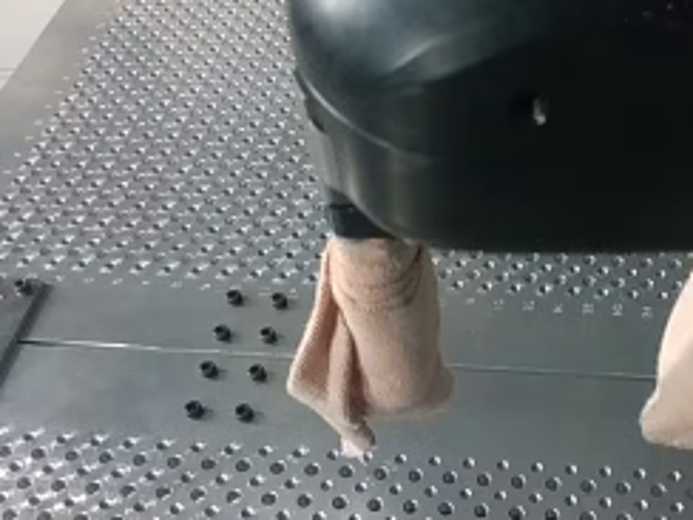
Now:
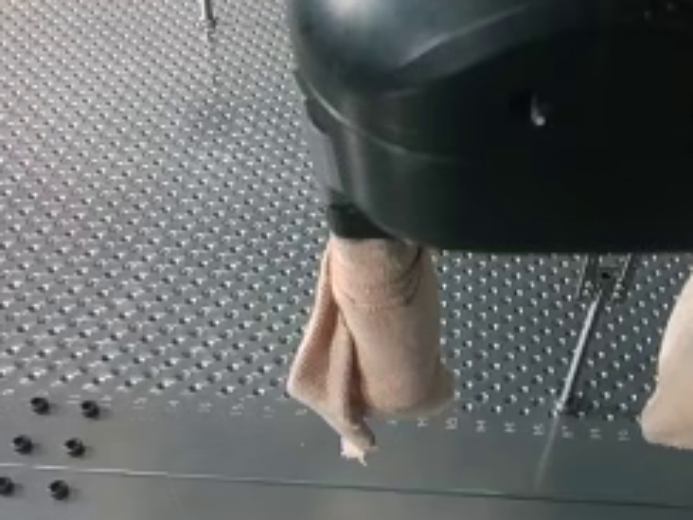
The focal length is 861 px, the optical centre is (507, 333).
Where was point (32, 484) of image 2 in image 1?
[234, 368]
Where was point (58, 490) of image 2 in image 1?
[256, 373]
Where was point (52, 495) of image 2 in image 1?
[252, 378]
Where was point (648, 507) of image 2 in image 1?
out of view
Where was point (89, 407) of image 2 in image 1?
[278, 299]
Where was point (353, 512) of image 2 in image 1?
[525, 394]
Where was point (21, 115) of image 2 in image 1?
[195, 30]
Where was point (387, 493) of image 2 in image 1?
[557, 376]
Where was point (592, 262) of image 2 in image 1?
out of view
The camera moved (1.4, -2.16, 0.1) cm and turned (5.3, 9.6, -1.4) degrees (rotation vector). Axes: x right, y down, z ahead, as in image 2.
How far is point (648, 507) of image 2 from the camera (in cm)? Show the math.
Match in image 1: out of view, so can't triangulate
Estimated depth ≈ 55.7 cm
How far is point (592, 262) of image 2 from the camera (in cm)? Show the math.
Match in image 1: out of view, so can't triangulate
Estimated depth ≈ 50.8 cm
